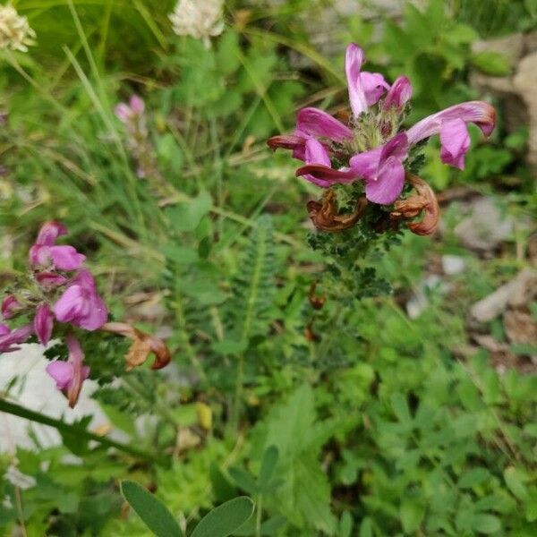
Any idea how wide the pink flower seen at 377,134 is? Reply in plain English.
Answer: Around 53 mm, I'd say.
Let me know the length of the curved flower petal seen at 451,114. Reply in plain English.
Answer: Looks like 22 mm.
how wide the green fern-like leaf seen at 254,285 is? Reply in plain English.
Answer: Just about 14 mm.
